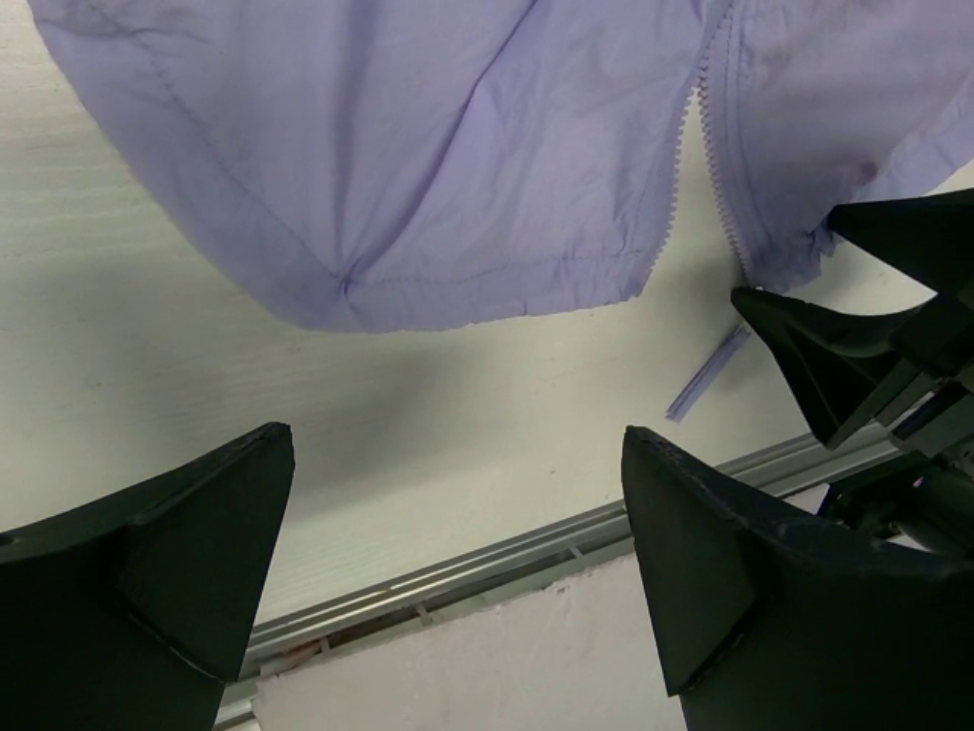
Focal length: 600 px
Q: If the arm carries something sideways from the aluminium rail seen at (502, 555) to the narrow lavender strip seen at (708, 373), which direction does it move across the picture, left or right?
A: right
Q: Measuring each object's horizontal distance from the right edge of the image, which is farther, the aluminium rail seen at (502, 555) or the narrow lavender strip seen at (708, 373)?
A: the aluminium rail
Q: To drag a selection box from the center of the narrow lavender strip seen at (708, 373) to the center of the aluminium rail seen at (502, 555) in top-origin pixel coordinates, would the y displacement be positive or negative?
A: positive
